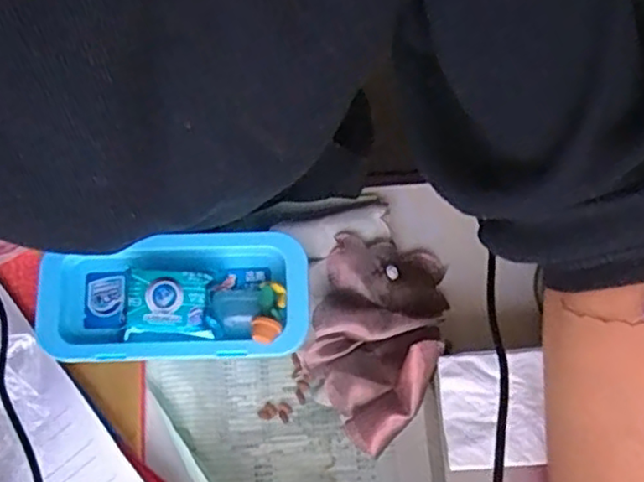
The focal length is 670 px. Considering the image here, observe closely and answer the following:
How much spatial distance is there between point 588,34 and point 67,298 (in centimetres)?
36.0

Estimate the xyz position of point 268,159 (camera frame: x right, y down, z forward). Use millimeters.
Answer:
(-23, -35, 284)

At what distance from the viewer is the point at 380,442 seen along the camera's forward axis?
500mm

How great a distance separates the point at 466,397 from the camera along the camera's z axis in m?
0.490

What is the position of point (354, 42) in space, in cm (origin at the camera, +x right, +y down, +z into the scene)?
(1.2, -7.3, 24.4)

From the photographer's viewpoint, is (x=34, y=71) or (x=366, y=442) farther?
(x=366, y=442)

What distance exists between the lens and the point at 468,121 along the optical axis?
0.291 metres

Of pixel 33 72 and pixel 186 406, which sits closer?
pixel 33 72

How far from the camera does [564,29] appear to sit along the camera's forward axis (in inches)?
9.87

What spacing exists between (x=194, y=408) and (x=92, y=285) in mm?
143

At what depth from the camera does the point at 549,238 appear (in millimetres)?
320

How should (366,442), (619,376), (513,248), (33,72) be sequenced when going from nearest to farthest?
(33,72) → (619,376) → (513,248) → (366,442)

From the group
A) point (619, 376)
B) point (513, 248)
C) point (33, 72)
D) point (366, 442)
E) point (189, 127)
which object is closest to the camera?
point (33, 72)

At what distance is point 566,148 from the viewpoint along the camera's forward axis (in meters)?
0.265

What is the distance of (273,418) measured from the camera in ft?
1.777

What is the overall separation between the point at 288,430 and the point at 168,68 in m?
0.365

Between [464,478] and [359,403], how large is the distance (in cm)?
9.6

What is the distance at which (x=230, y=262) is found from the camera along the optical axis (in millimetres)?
466

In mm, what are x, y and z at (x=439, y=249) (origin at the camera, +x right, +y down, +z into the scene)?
(102, 7, 579)

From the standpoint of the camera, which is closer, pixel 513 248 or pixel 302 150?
pixel 302 150

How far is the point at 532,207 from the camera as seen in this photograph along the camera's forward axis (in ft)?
0.953

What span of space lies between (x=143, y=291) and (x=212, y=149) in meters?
0.195

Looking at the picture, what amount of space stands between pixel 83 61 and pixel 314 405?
37.3cm
